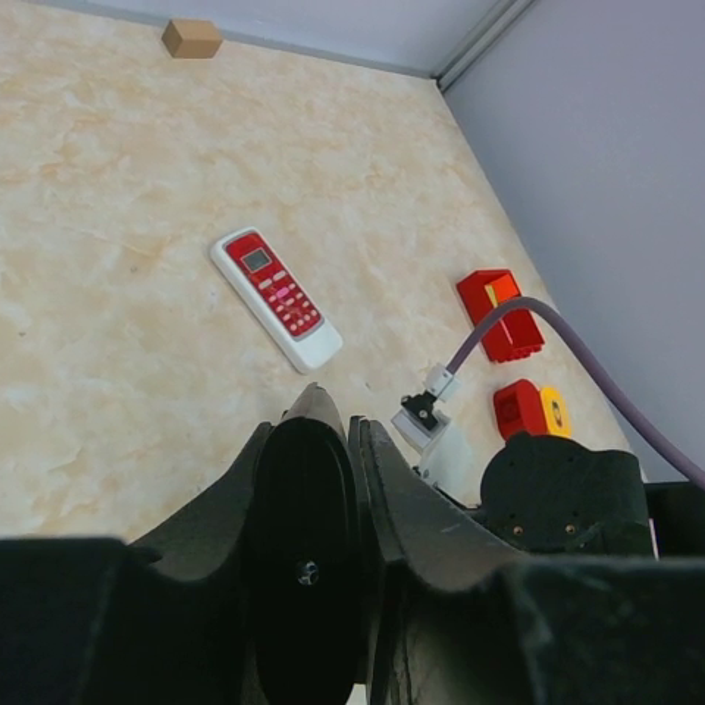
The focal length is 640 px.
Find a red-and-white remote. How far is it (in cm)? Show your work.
Position in the image: (275, 297)
Endpoints: (226, 235), (326, 361)
Size in pixels = √((326 − 226)² + (361 − 235)²) = 161 px
Actual size ≈ 13.3 cm
Distance = focal length × actual size ÷ size in pixels = 640 × 13.3 ÷ 161 = 52.9 cm
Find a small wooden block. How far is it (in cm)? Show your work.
Position in the image: (190, 37)
Endpoints: (162, 38), (222, 38)
Size in pixels = 222 − 162 = 60 px
Actual size ≈ 5.8 cm
Distance = focal length × actual size ÷ size in pixels = 640 × 5.8 ÷ 60 = 61.9 cm
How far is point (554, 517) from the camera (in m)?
0.277
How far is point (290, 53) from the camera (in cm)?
72.8
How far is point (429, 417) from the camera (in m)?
0.428
